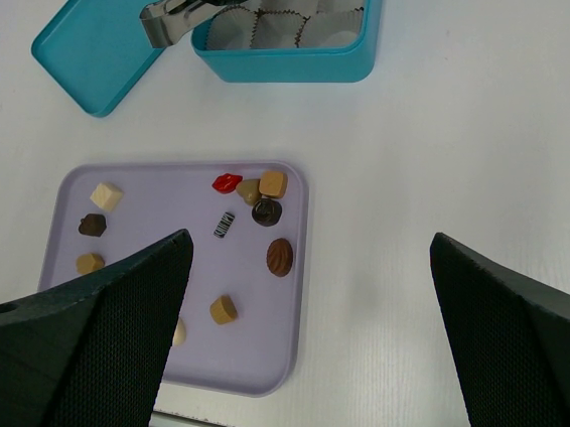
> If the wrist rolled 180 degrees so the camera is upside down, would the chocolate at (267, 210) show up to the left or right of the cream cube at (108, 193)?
Left.
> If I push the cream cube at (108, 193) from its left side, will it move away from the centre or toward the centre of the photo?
Toward the centre.
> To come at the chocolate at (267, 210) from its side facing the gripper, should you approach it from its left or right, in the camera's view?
Right.
